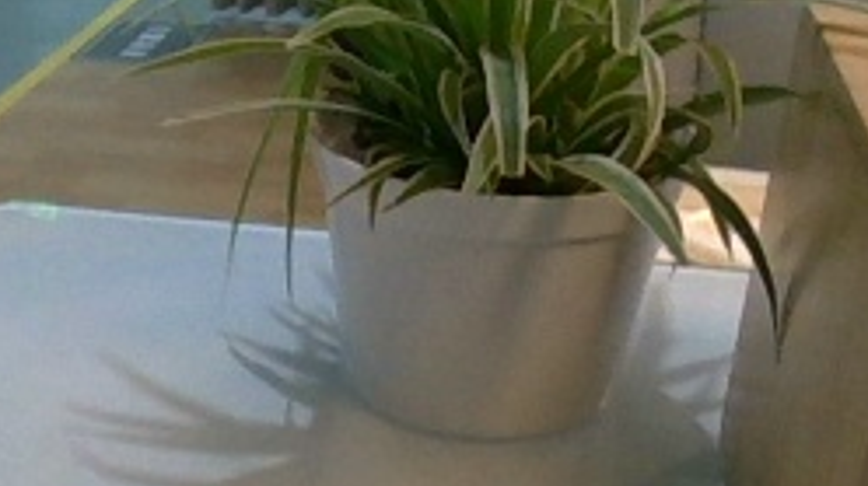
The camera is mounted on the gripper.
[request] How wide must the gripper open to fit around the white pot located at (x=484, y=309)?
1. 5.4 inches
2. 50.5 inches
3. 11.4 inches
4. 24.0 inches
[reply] 1
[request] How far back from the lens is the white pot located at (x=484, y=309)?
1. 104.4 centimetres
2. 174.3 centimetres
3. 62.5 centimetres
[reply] 3
